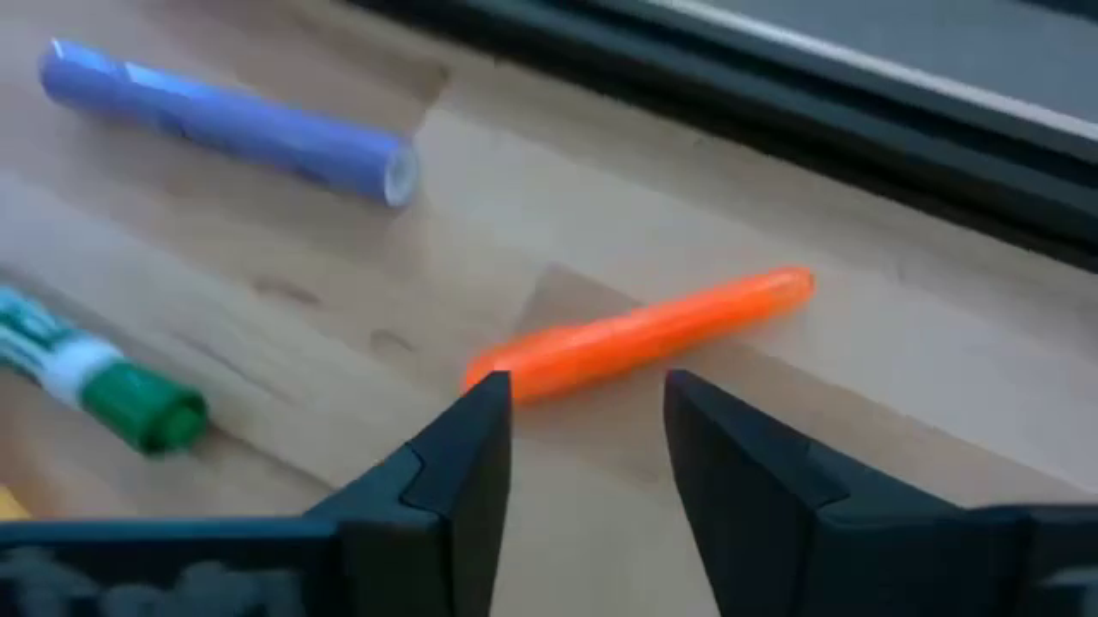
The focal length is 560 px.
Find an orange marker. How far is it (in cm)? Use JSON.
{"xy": [644, 335], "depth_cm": 13.8}
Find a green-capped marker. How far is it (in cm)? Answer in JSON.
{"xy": [103, 381], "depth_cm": 13.8}
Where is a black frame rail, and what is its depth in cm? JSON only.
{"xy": [826, 103], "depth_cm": 14.9}
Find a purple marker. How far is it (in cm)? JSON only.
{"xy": [232, 125], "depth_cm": 15.5}
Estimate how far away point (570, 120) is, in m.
0.165
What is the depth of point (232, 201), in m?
0.167
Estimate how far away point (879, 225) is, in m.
0.148
